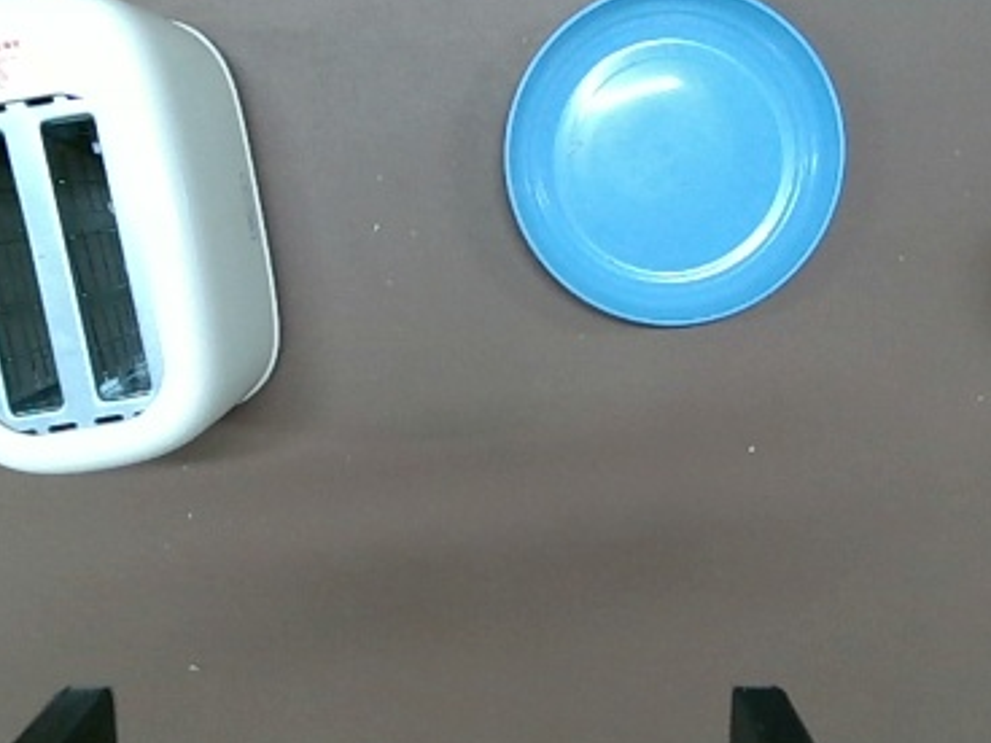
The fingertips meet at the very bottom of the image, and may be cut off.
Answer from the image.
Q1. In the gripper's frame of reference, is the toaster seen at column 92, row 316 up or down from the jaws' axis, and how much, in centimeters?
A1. Up: 3.4 centimeters

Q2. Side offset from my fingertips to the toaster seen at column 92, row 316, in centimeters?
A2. Left: 17.7 centimeters

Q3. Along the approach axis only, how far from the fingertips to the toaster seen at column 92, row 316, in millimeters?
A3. Around 326 millimeters

